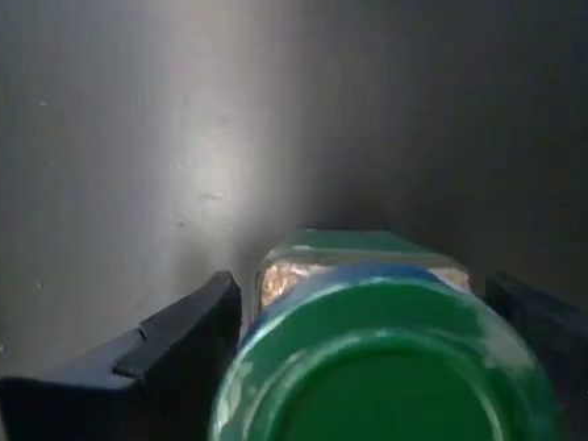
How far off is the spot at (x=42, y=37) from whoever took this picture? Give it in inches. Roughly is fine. 6in.
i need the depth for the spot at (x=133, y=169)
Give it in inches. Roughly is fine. 6in.
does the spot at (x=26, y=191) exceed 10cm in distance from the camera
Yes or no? Yes.
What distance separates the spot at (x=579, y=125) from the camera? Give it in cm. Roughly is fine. 14cm.
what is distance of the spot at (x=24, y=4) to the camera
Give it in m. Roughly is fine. 0.15m.
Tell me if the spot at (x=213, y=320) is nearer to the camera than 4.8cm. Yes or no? No.
